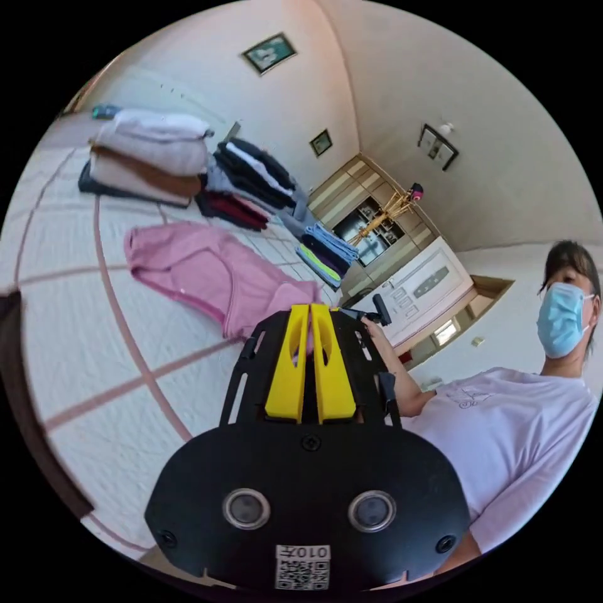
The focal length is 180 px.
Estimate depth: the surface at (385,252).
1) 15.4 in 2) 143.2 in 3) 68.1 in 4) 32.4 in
2

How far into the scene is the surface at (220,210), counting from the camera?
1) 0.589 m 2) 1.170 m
1

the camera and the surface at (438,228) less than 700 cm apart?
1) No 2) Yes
2

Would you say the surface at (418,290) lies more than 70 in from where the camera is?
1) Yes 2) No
1

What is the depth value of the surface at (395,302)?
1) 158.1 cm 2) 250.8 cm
2

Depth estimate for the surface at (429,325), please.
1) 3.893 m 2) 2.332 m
2

